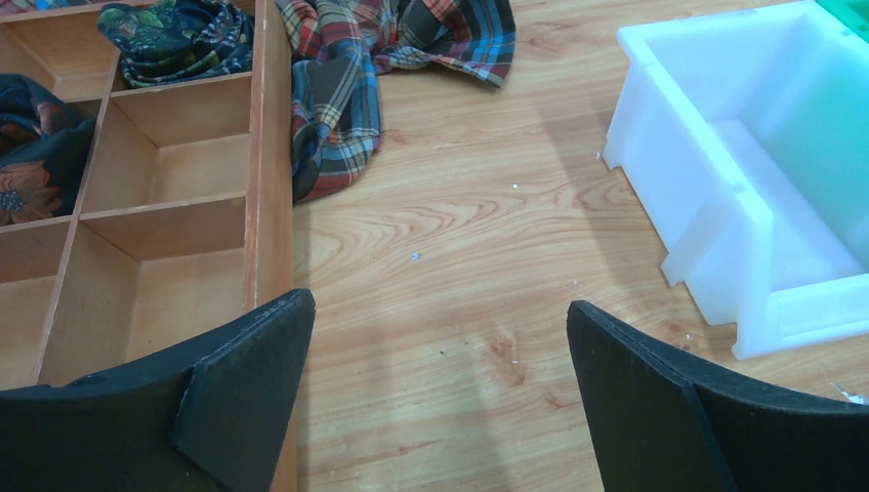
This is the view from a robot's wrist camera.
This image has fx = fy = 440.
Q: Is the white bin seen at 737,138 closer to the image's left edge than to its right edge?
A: no
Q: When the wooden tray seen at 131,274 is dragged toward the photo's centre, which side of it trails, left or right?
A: left
